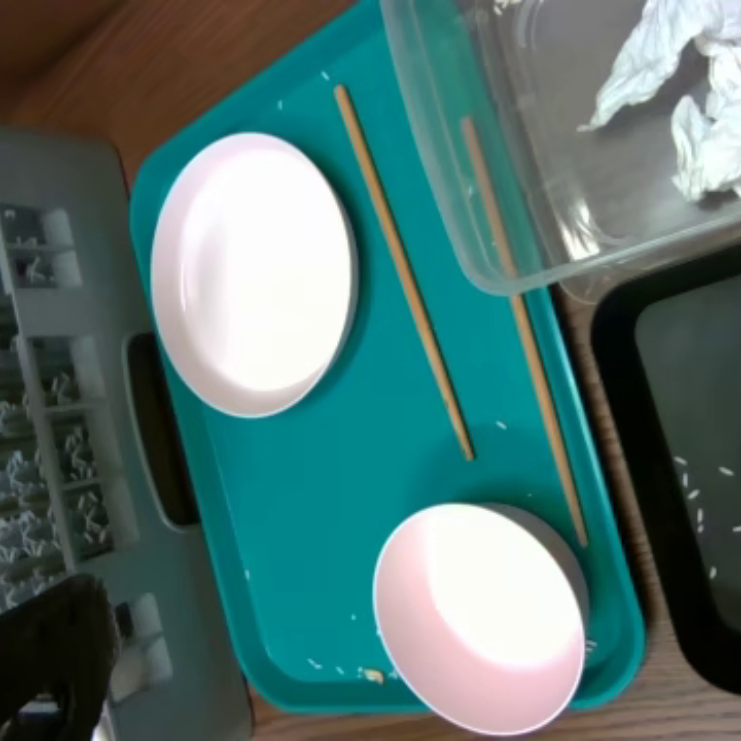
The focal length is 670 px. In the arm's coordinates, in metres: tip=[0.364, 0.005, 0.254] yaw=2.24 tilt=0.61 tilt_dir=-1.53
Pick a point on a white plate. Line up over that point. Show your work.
White plate: at (256, 268)
Spot straight below the gripper: (701, 402)
Gap right in the picture: about -0.287 m
Gap up in the picture: about 0.071 m
Picture right, in the arm's axes = (cos(yaw), sin(yaw)) = (cos(2.24), sin(2.24)) = (-0.620, 0.784)
Picture up, in the arm's axes = (-sin(yaw), cos(yaw)) = (-0.784, -0.620)
Move = gap right * picture right + gap up * picture up = -0.287 * (-0.620, 0.784) + 0.071 * (-0.784, -0.620) = (0.122, -0.269) m
Target = tip + move = (0.364, 0.005) + (0.122, -0.269) = (0.486, -0.264) m
Length of the move = sqrt(0.122^2 + (-0.269)^2) = 0.295 m
Lined up already (within 0.02 m)? 0.295 >= 0.02, so no
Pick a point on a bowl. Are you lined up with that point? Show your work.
Bowl: at (480, 589)
Spot straight below the gripper: (701, 402)
Gap right in the picture: about -0.112 m
Gap up in the picture: about -0.114 m
Picture right, in the arm's axes = (cos(yaw), sin(yaw)) = (cos(2.24), sin(2.24)) = (-0.620, 0.784)
Picture up, in the arm's axes = (-sin(yaw), cos(yaw)) = (-0.784, -0.620)
Move = gap right * picture right + gap up * picture up = -0.112 * (-0.620, 0.784) + (-0.114) * (-0.784, -0.620) = (0.159, -0.017) m
Target = tip + move = (0.364, 0.005) + (0.159, -0.017) = (0.523, -0.012) m
Length of the move = sqrt(0.159^2 + (-0.017)^2) = 0.160 m
Lined up (within 0.02 m)? 0.160 >= 0.02, so no
